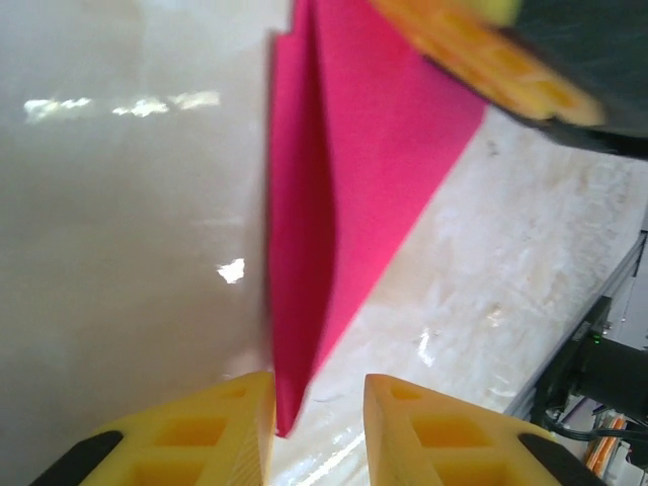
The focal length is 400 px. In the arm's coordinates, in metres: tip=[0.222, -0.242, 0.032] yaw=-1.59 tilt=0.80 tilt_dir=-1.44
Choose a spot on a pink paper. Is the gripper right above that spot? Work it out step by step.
Pink paper: pixel (372, 126)
Spot straight below the gripper: (294, 374)
Offset right in the image ≈ 0.034 m
Offset up in the image ≈ 0.059 m
Image right, in the arm's axes = (cos(yaw), sin(yaw)) = (cos(-1.59), sin(-1.59)) = (-0.019, -1.000)
Image up, in the arm's axes = (-sin(yaw), cos(yaw)) = (1.000, -0.019)
Move = offset right × image right + offset up × image up = 0.034 × (-0.019, -1.000) + 0.059 × (1.000, -0.019) = (0.058, -0.035) m
Goal = tip + move = (0.222, -0.242) + (0.058, -0.035) = (0.280, -0.277) m
Length of the move = √(0.058² + (-0.035)²) = 0.068 m
Lined up (within 0.02 m)? 0.068 ≥ 0.02, so no
